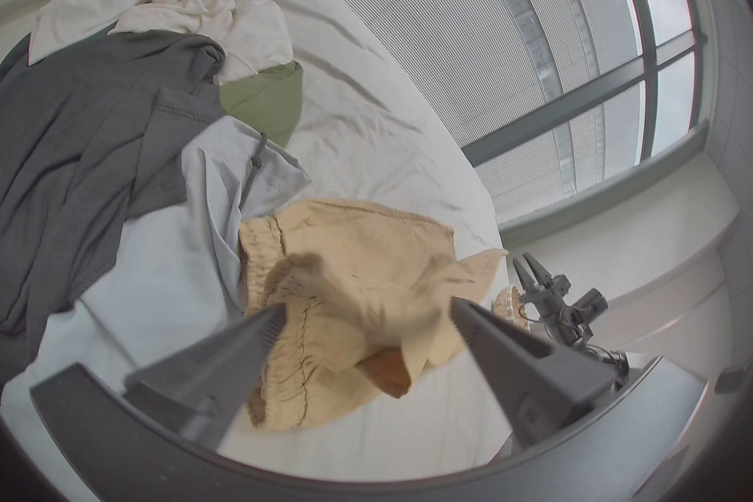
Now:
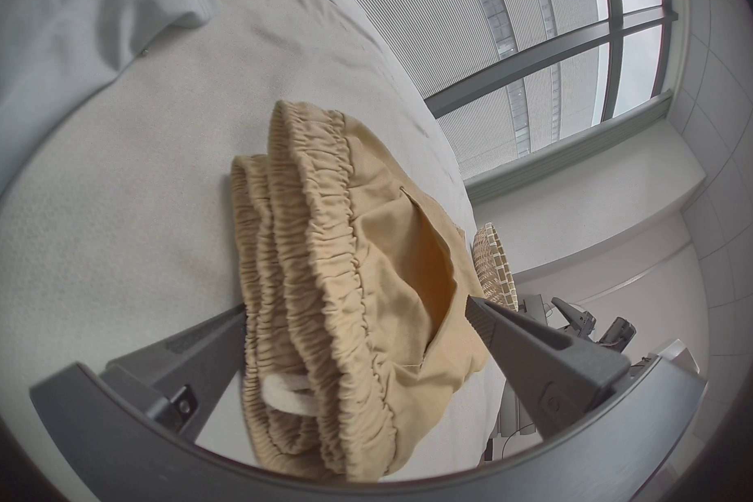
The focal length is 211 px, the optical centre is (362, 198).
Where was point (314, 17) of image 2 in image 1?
[371, 139]
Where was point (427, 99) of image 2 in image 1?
[473, 145]
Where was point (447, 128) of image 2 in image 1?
[491, 171]
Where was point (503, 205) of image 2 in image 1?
[546, 245]
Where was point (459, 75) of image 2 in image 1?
[503, 119]
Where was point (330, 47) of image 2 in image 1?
[384, 171]
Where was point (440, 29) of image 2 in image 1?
[484, 77]
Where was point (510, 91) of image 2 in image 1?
[554, 134]
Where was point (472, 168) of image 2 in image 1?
[515, 208]
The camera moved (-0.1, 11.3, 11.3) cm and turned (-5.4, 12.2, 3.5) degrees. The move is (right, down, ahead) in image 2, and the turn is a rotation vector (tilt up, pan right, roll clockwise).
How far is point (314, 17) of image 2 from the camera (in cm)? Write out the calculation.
Match in image 1: (371, 139)
Lens distortion: too large to triangulate
Depth ~ 22.9 cm
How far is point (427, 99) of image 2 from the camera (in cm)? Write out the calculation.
Match in image 1: (473, 145)
Lens distortion: too large to triangulate
Depth ~ 132.0 cm
